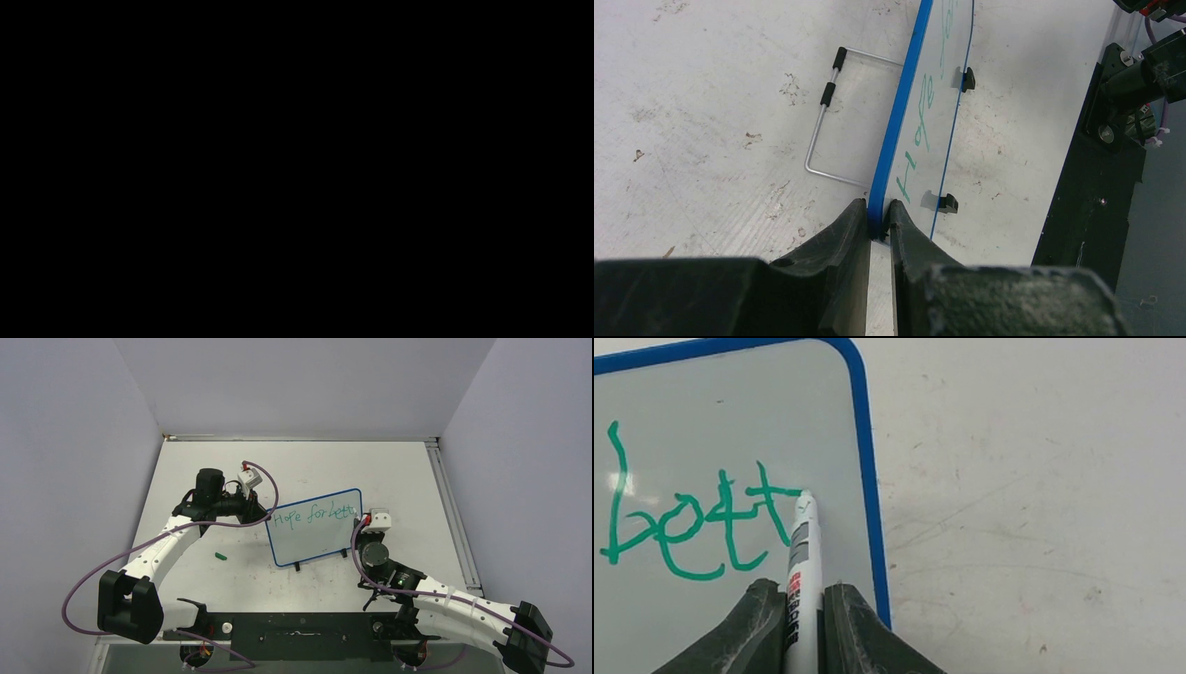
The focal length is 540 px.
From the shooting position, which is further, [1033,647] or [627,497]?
[1033,647]

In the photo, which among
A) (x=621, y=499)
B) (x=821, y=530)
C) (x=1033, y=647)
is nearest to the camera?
(x=621, y=499)

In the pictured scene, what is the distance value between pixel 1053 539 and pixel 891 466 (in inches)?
4.89

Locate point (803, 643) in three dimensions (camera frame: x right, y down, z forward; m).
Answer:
(-0.019, 0.030, 0.115)

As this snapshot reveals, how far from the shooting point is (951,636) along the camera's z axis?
1.090ft

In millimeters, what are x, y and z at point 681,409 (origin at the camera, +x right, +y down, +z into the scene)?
(-72, -33, 177)

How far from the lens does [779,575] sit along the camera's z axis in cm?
21.1

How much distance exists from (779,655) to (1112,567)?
1.030 feet

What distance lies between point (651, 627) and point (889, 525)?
201 mm

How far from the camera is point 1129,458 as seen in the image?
0.436 metres

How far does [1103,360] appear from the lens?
19.78 inches

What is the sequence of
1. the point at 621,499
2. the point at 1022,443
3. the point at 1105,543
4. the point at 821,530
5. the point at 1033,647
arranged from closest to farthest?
the point at 621,499, the point at 821,530, the point at 1033,647, the point at 1105,543, the point at 1022,443

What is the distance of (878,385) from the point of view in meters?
0.464

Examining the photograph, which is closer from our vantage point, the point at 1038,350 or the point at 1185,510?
the point at 1185,510

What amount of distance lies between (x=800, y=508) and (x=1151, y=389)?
0.393m

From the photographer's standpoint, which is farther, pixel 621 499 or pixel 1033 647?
pixel 1033 647

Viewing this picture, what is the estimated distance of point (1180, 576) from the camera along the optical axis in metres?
0.376

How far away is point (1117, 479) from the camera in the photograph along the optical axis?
0.422 metres

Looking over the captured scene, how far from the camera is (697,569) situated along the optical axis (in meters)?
0.199

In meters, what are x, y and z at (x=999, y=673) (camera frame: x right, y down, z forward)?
(0.063, 0.098, 0.321)

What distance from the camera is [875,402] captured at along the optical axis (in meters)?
0.450

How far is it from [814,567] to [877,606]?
81mm

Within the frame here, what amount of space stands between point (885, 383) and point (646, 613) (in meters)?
0.318
